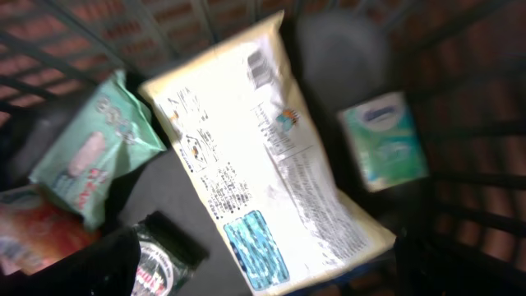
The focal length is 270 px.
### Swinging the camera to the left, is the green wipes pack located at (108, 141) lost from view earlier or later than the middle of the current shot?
Later

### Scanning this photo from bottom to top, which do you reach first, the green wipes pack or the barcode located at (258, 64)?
The green wipes pack

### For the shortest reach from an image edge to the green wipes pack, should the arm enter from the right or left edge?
Left

